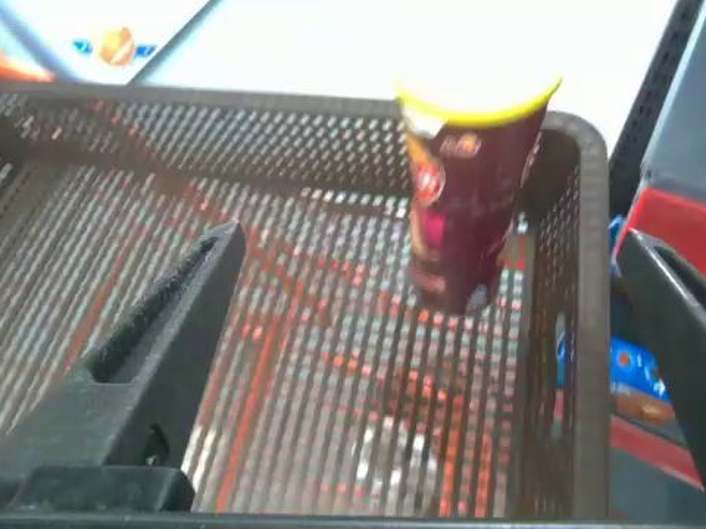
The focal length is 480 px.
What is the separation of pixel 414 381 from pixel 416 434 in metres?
0.036

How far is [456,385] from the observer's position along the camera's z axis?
332mm

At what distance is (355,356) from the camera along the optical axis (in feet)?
1.165

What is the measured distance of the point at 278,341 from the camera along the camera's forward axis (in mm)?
370

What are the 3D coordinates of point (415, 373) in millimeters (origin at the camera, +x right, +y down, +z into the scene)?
(45, 79, 342)

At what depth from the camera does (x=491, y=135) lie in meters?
0.174

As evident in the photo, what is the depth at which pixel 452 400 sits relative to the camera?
1.079ft

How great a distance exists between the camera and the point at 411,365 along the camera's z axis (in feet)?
1.131

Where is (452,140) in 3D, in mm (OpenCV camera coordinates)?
(38, -47, 180)

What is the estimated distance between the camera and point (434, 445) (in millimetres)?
319

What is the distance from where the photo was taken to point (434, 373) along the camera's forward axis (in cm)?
33.8

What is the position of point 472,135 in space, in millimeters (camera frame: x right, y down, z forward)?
(45, -48, 175)

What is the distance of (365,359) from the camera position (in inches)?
13.88
